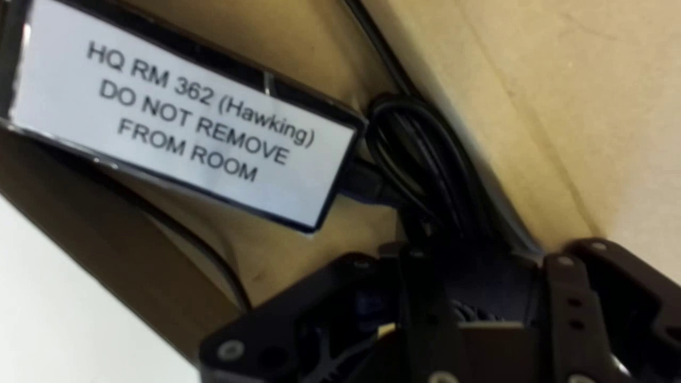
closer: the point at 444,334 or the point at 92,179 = the point at 444,334
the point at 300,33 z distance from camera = 146 mm
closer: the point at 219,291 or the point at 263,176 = the point at 263,176
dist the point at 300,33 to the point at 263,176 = 57 mm
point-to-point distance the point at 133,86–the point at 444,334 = 112 mm
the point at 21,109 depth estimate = 118 mm
